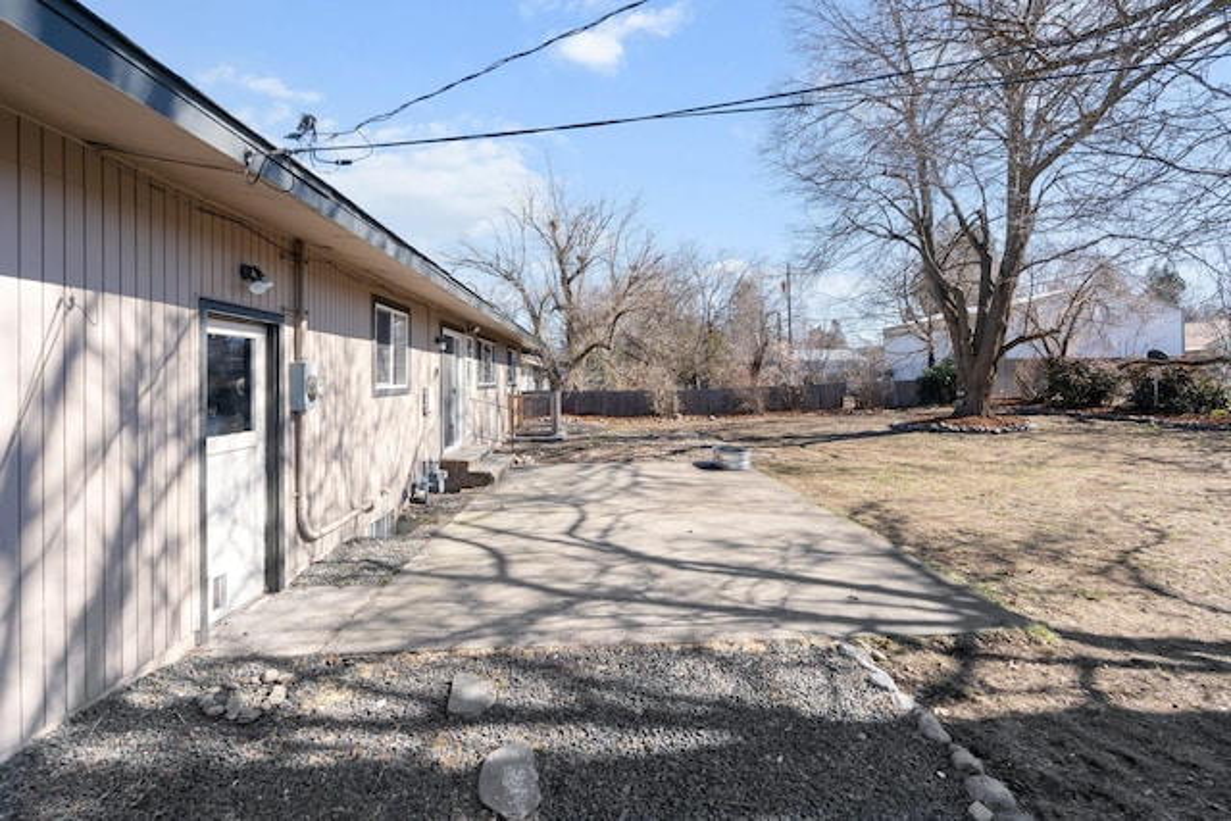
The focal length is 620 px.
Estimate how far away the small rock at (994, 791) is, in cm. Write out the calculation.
Edge pixels: (964, 780), (1017, 805)
Actual size: about 21.0 cm
Apparent size = sqrt((1017 - 964)^2 + (805 - 780)^2) = 59 px
Distance from the camera = focal length * actual size / apparent size = 620 * 21.0 / 59 = 220.7 cm
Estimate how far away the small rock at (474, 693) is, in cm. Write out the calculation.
Edge pixels: (447, 696), (497, 696)
Actual size: about 22.5 cm
Apparent size = 497 - 447 = 50 px
Distance from the camera = focal length * actual size / apparent size = 620 * 22.5 / 50 = 279.0 cm
